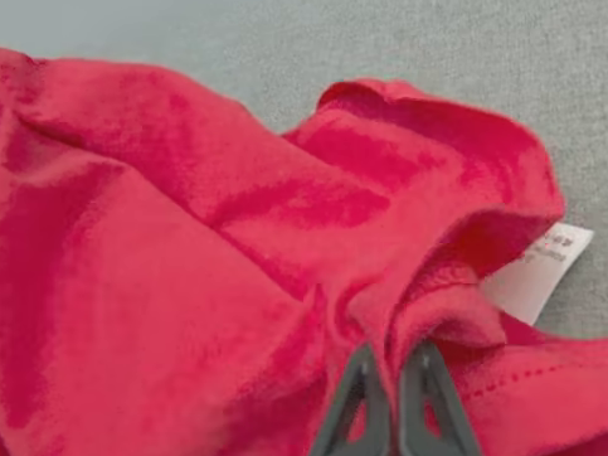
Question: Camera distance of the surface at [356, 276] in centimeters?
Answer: 13.6 centimeters.

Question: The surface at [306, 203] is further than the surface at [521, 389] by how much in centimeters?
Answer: 7.0 centimeters.

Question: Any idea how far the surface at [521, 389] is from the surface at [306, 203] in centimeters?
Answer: 9.0 centimeters.

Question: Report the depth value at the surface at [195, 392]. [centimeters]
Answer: 13.6 centimeters.

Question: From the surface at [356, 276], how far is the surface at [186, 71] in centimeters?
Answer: 23.8 centimeters.

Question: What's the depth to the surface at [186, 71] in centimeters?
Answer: 34.4 centimeters.

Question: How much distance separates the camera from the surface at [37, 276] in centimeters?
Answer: 16.8 centimeters.

